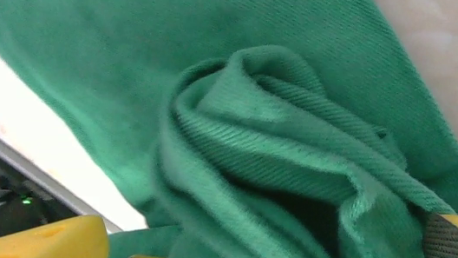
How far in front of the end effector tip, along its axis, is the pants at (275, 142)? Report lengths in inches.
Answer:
0.7in.
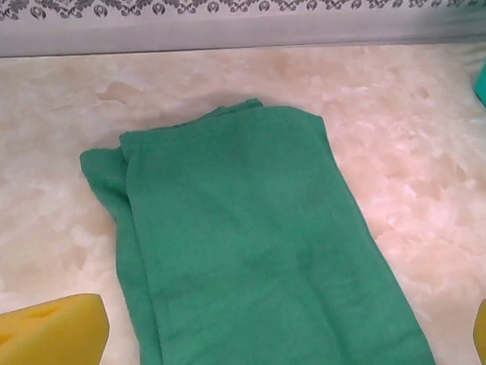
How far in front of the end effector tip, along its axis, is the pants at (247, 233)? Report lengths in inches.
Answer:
8.7in.
